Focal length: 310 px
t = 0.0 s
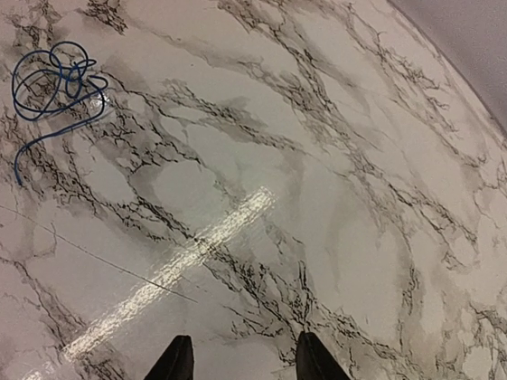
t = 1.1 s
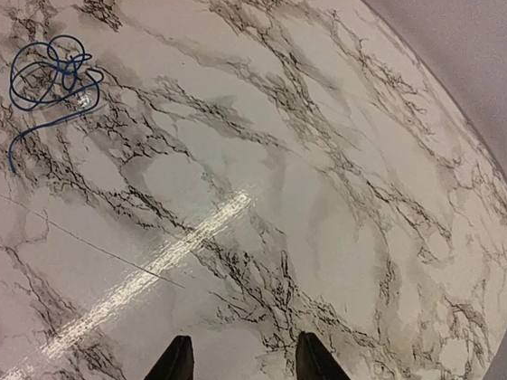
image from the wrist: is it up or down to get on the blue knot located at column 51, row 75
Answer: up
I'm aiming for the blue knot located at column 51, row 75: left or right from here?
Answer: left
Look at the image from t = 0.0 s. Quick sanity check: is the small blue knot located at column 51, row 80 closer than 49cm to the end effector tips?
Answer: Yes.
